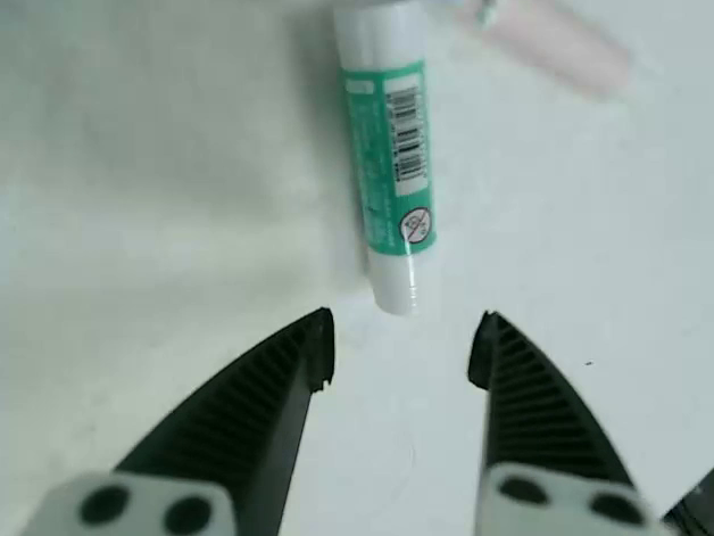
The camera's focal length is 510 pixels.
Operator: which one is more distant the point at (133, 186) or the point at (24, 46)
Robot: the point at (133, 186)
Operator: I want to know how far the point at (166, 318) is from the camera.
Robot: approximately 16.4 cm
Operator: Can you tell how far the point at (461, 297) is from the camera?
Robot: approximately 19.9 cm
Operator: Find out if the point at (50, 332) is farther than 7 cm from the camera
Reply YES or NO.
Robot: YES
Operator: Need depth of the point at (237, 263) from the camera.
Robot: approximately 16.3 cm
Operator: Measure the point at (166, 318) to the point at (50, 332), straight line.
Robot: approximately 3.2 cm
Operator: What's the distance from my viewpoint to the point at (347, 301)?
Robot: approximately 18.3 cm
